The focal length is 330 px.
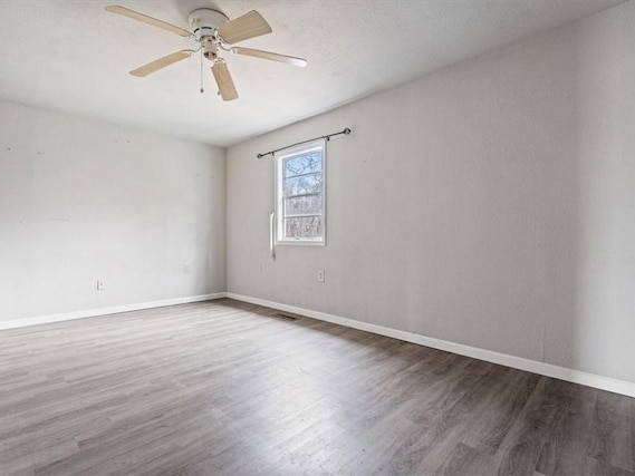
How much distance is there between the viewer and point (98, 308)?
4028mm

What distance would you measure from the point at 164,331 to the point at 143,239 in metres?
1.68

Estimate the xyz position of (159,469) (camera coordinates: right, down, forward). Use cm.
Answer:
(-67, 97, 134)

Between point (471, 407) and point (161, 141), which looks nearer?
point (471, 407)

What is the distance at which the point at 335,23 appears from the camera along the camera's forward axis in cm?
227

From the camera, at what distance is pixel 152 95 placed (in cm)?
334

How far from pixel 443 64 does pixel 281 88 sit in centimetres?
149

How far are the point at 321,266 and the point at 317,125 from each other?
1740mm

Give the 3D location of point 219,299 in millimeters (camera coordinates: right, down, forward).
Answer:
(-1596, 992, 5200)

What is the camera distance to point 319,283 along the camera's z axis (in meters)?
3.99

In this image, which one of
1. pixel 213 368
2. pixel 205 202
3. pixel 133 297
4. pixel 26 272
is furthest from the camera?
pixel 205 202

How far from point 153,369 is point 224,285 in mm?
3043

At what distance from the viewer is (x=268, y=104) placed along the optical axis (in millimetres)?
3635

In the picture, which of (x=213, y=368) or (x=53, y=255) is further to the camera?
(x=53, y=255)

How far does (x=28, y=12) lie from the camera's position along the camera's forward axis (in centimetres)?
207

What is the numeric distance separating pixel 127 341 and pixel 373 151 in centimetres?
307

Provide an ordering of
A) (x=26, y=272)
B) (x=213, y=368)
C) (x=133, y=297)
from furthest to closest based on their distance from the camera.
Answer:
(x=133, y=297)
(x=26, y=272)
(x=213, y=368)

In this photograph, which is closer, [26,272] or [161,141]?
[26,272]

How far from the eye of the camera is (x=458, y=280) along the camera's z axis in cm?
283

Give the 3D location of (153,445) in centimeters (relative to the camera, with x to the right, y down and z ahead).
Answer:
(-77, 98, 150)

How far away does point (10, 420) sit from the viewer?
5.44 ft

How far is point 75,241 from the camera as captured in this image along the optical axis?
387cm

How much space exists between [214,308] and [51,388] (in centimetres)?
248
